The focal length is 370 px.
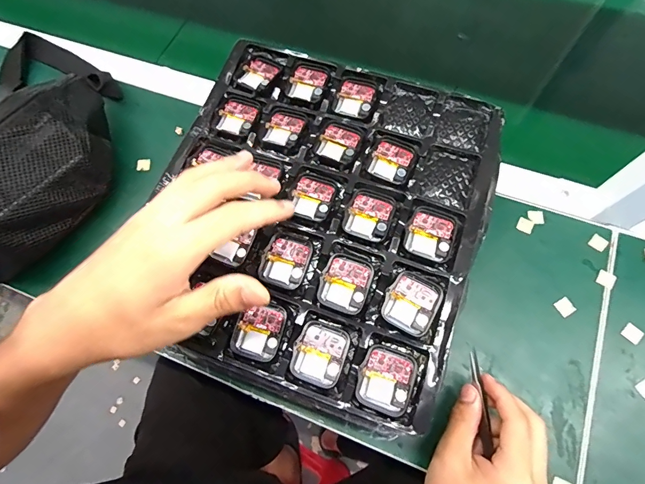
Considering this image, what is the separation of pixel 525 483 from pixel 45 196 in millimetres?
505

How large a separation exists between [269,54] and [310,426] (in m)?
0.94

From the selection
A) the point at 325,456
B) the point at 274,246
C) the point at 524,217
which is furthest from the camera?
the point at 325,456

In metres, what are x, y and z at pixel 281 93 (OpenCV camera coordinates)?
(-0.039, -0.142, 0.355)

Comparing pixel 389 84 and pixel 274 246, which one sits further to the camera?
pixel 389 84

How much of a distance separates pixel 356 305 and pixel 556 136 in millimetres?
378

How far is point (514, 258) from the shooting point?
0.40 meters

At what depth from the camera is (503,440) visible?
0.934 ft

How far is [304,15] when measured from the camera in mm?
1206

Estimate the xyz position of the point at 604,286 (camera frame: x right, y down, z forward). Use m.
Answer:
(0.293, 0.046, 0.385)

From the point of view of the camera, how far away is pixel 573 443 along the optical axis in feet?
1.11

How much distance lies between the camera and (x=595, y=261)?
394mm

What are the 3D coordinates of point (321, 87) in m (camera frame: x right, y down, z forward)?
(-0.001, -0.148, 0.356)

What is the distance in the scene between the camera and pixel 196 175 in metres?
0.25

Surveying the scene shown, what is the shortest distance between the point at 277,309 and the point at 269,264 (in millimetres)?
38

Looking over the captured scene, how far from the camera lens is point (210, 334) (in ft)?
0.92

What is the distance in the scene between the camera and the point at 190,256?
21.0cm

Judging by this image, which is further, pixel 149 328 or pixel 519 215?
pixel 519 215

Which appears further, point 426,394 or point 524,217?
point 524,217

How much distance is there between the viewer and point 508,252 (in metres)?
0.40

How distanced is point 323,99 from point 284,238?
5.69 inches

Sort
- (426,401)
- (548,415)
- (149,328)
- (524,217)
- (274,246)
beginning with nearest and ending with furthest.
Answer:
(149,328), (426,401), (274,246), (548,415), (524,217)

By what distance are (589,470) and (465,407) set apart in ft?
0.45
